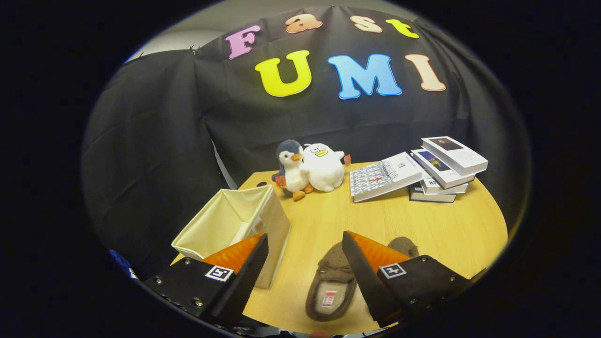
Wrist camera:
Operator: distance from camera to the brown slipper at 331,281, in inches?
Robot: 9.8 in.
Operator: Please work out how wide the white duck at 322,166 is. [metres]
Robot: 0.158 m.
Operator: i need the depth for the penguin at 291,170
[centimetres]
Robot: 55.1 cm.
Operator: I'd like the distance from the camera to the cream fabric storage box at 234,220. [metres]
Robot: 0.455 m.
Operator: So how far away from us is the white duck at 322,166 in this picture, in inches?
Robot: 21.0 in.
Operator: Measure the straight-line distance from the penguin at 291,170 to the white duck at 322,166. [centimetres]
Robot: 11.1 cm.
